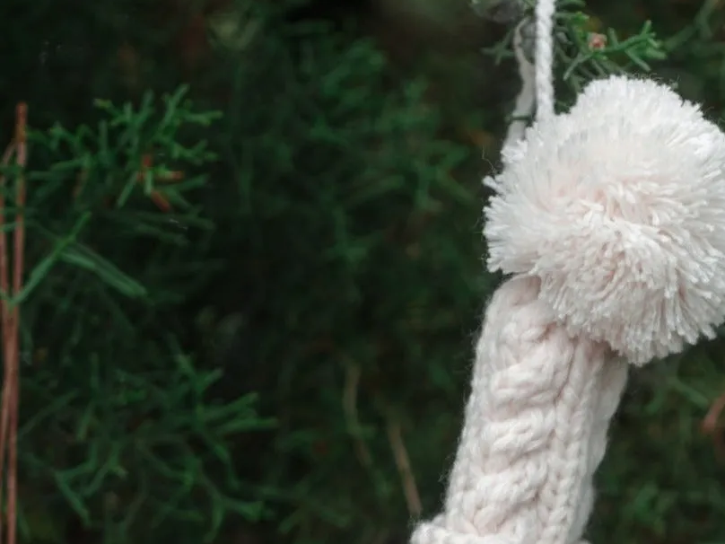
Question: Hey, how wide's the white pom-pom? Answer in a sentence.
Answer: In reality, the white pom-pom is 4.9 cm wide.

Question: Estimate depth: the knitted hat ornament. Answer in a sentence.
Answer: In this image, the depth of the knitted hat ornament is roughly 34.7 cm.

